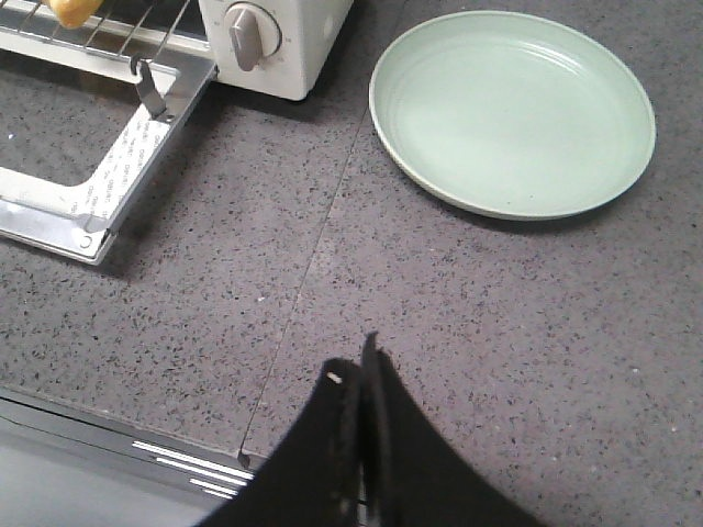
**the depth at the spot at (x=92, y=30)?
a: 38.5 cm
b: 18.6 cm**
a

**how far is it the spot at (x=581, y=187) to the spot at (x=326, y=501)
a: 16.1 cm
b: 7.5 cm
c: 34.9 cm**
c

**Does the spot at (x=462, y=425) or the spot at (x=387, y=166) sit farther from the camera?
a: the spot at (x=387, y=166)
b: the spot at (x=462, y=425)**
a

**What's the camera depth reading for the spot at (x=581, y=187)?
a: 36.7 cm
b: 59.7 cm**
a

**Taking depth into account, what's the distance between the spot at (x=462, y=425) and the spot at (x=399, y=488)?
a: 6.0 cm
b: 12.0 cm
c: 23.9 cm**
c

**How much distance separates the camera from the spot at (x=425, y=116)?
a: 40.1 cm
b: 24.7 cm
c: 105.7 cm
d: 65.1 cm**
a

